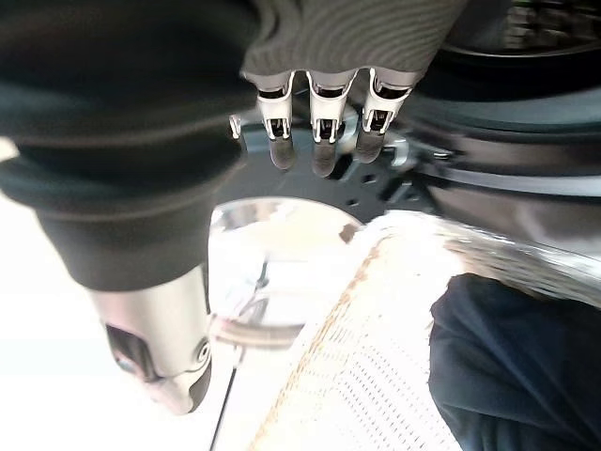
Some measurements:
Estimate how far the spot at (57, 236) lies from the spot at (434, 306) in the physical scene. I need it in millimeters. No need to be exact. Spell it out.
Two hundred sixty-five millimetres.
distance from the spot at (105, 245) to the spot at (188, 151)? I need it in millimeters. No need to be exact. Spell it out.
Twenty-seven millimetres.
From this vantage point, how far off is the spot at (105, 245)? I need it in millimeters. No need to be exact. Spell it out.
Sixty-four millimetres.
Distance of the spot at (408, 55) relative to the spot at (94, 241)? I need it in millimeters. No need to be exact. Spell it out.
Eighty-five millimetres.
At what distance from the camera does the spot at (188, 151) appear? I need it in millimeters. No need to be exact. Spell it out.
Sixty millimetres.
